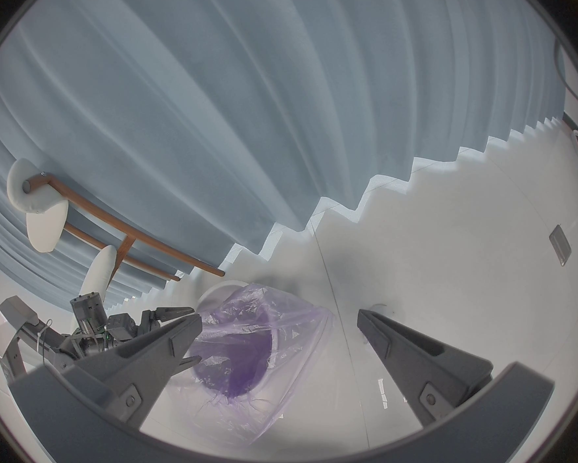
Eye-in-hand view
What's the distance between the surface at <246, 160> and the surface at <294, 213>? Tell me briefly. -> roughly 21.7 centimetres
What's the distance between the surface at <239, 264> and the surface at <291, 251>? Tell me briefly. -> roughly 22.9 centimetres
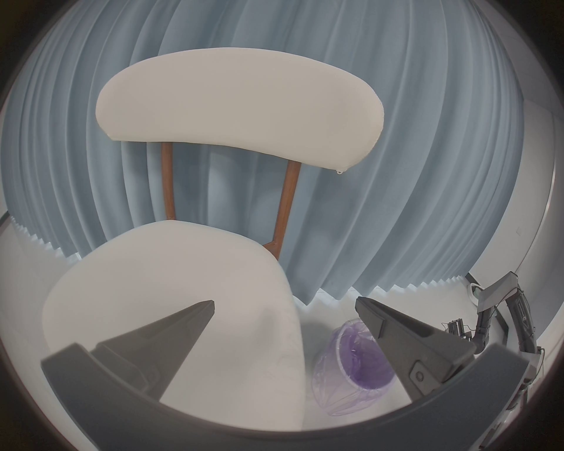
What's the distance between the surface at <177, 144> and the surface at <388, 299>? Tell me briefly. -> roughly 122.5 centimetres
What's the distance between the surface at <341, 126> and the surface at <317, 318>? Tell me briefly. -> roughly 73.2 centimetres
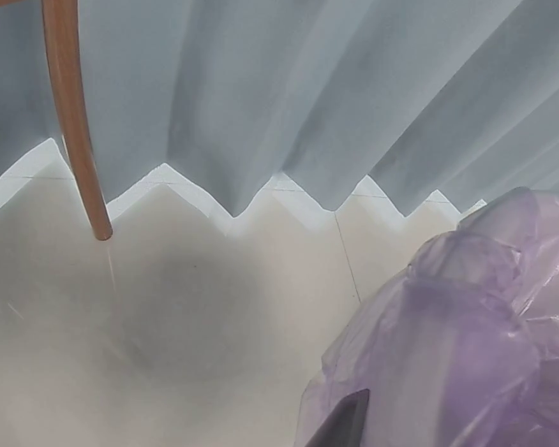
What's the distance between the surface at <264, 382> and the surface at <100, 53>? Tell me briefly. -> roughly 44.1 centimetres
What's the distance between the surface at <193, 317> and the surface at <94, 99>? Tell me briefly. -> roughly 30.8 centimetres
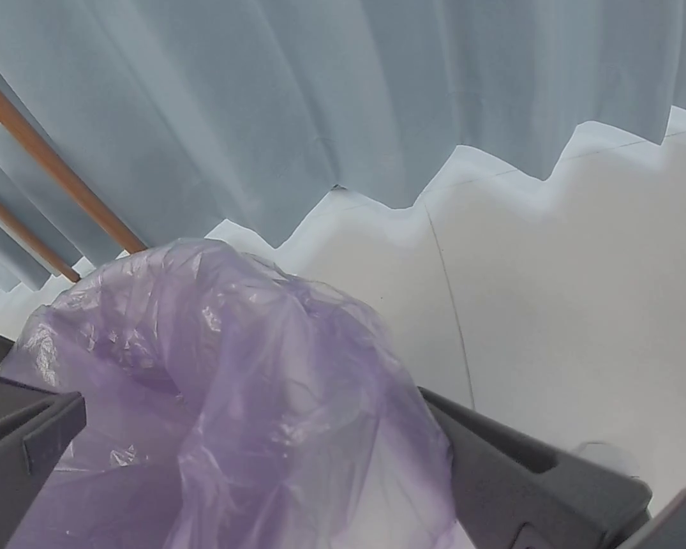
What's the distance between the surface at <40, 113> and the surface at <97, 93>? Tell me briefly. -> roughly 7.9 centimetres
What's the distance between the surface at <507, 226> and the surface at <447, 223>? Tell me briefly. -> roughly 7.7 centimetres
